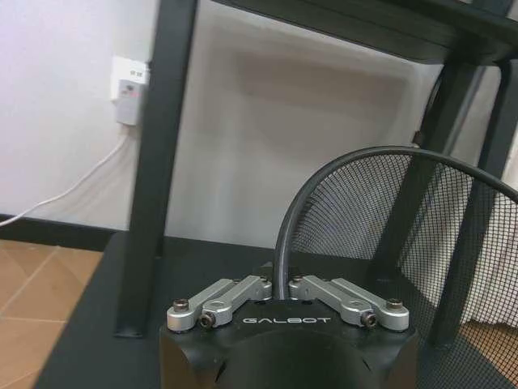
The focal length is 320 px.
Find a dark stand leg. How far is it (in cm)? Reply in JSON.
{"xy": [176, 14], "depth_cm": 37.3}
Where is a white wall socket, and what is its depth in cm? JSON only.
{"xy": [128, 69], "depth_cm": 61.6}
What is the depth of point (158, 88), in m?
0.384
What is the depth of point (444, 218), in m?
0.707
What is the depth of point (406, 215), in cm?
68.7
